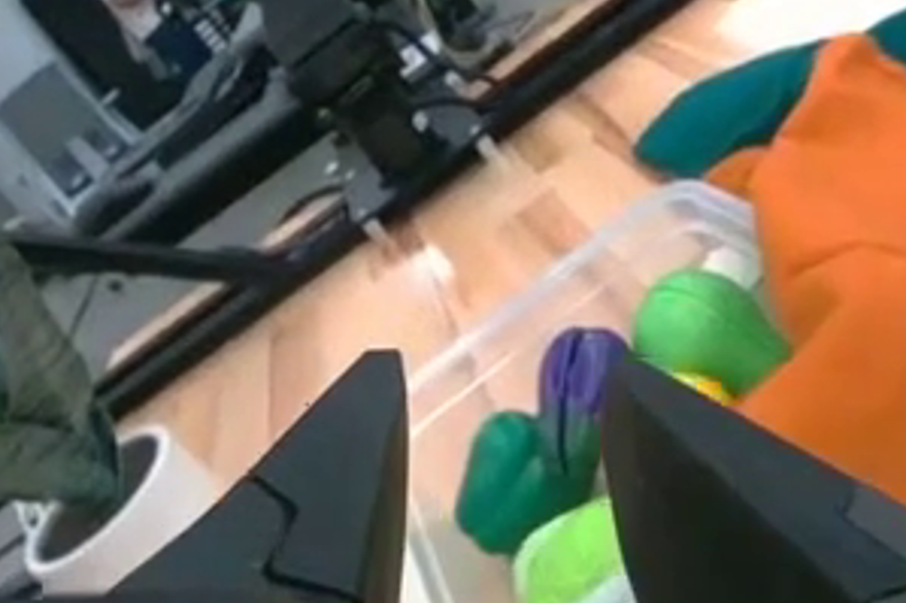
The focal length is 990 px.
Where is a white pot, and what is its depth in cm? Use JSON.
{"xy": [80, 568], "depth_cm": 46.5}
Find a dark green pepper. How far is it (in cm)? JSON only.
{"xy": [522, 486], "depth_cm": 36.1}
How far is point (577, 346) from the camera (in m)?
0.38
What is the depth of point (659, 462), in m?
0.09
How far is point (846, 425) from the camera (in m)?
0.23
